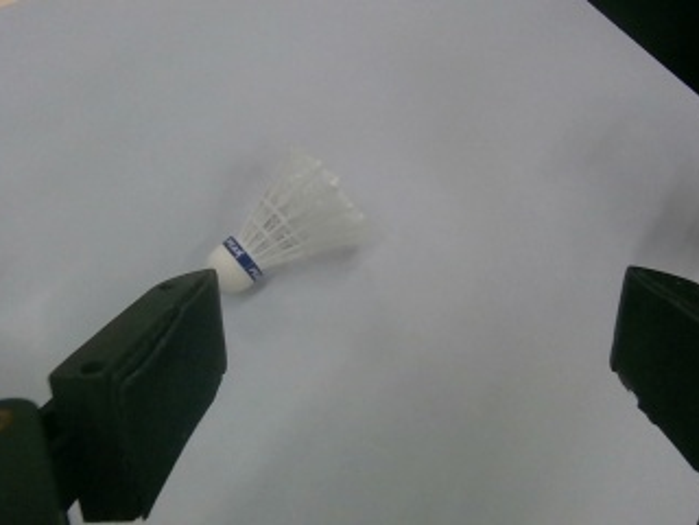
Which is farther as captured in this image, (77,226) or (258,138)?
(258,138)

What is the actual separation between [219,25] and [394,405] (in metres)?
0.266

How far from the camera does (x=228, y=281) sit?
0.238m

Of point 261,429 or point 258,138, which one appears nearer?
point 261,429

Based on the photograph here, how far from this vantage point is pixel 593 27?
421 millimetres

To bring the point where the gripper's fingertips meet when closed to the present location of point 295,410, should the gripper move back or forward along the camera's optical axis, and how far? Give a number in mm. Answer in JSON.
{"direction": "forward", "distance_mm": 126}

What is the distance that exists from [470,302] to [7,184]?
0.845 ft

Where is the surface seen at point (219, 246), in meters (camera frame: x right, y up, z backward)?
(-0.064, 0.008, -0.239)

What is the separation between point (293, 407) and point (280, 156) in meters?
0.148

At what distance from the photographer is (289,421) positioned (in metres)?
0.236

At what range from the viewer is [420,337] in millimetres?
270

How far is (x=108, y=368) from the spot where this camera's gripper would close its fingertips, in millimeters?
68

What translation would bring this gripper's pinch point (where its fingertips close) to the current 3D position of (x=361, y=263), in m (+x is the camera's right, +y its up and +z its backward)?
(-0.008, 0.007, -0.165)

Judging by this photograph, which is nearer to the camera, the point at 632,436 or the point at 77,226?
the point at 77,226

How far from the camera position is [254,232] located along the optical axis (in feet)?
0.777

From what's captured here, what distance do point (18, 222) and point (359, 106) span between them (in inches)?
8.17

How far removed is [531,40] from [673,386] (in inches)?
15.48

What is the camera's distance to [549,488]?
255 millimetres

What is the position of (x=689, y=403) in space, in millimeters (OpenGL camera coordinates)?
(54, -23, -73)

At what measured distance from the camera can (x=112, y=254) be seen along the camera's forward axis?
246 millimetres

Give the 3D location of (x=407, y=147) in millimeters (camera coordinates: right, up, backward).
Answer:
(39, 77, -319)

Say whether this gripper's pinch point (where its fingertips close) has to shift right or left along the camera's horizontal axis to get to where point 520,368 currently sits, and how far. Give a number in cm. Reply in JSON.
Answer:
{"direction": "right", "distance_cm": 8.7}

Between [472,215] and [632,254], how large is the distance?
12.7 cm

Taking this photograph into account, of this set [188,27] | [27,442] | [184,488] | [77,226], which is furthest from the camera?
[188,27]

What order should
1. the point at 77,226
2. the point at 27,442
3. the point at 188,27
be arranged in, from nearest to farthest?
the point at 27,442 → the point at 77,226 → the point at 188,27

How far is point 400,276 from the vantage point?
0.281 meters

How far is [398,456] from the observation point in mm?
242
